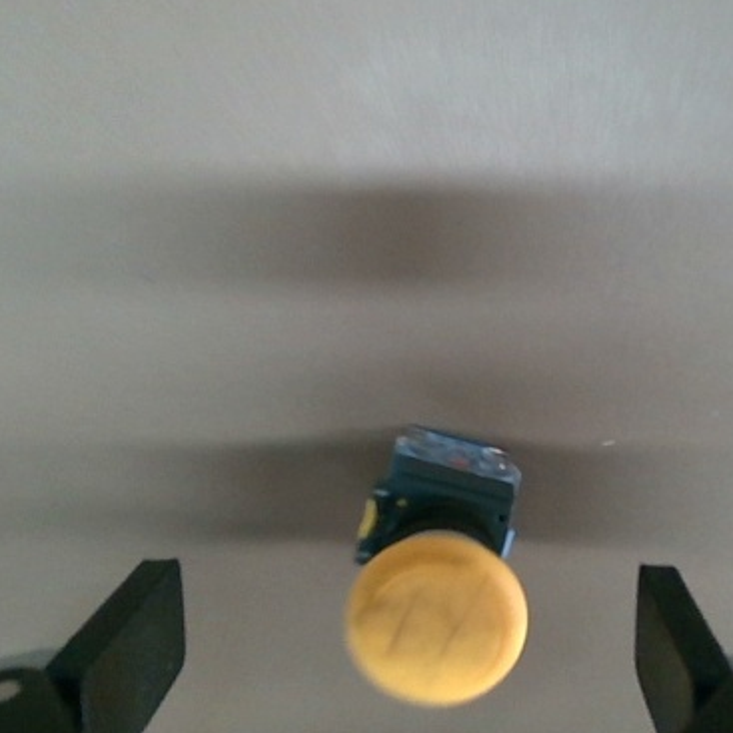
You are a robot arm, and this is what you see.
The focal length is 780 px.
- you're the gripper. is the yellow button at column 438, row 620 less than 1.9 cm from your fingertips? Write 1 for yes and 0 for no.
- 1
